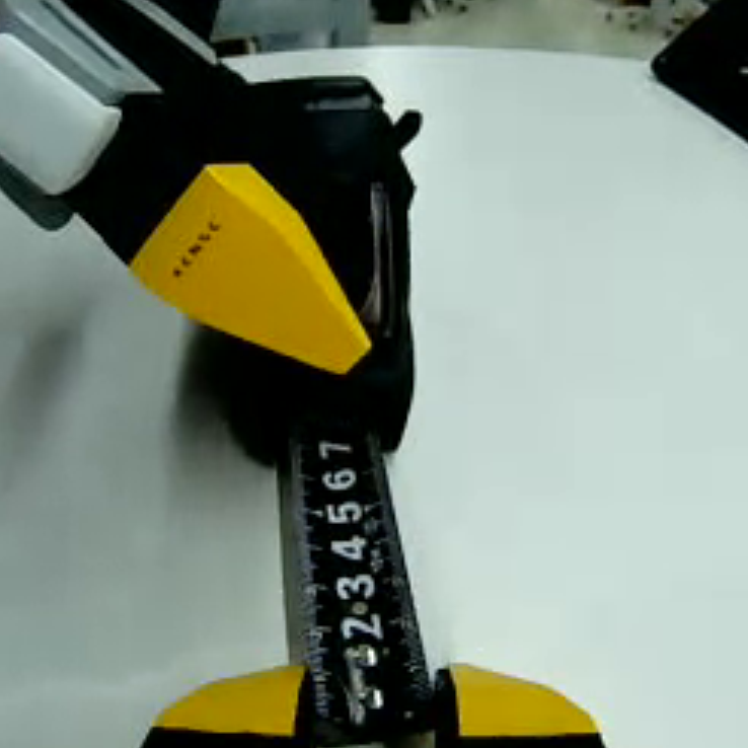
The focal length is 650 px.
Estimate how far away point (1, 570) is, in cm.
14.3
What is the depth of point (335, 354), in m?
0.14
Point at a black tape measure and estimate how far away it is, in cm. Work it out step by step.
Location: (354, 612)
Opposite edges: (291, 595), (405, 573)
Size in pixels = sqrt((405 - 291)**2 + (595 - 573)**2) = 116 px
True size ~ 2.3 cm
Distance from the camera = focal length * true size / size in pixels = 650 * 2.3 / 116 = 12.9 cm
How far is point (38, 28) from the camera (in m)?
0.10
